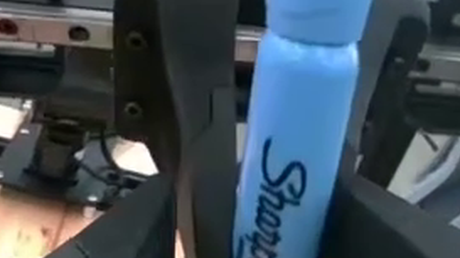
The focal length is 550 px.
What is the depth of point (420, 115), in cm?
18.5
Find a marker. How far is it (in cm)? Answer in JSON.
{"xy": [292, 135], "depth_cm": 8.7}
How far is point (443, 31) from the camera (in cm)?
16.7
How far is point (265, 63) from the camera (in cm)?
8.6
